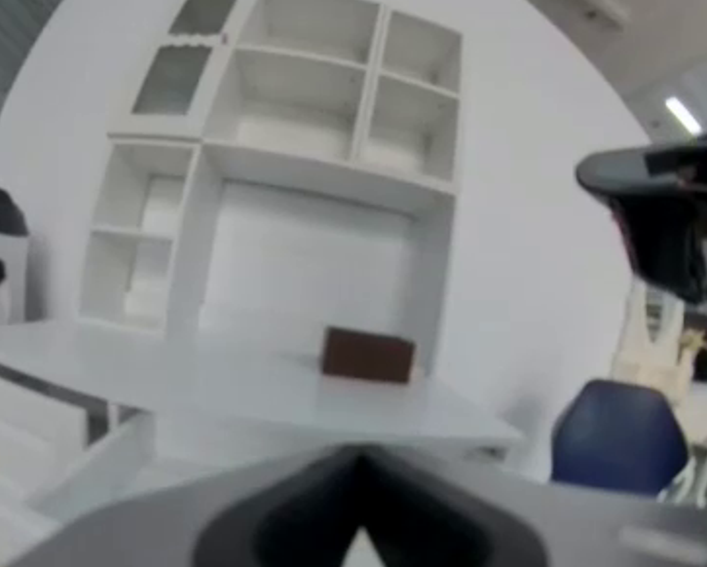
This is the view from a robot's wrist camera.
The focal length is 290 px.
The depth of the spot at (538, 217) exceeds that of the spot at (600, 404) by 15.1 inches.
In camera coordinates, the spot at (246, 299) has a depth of 35.2 inches.
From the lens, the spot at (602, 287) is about 45.1 inches away.
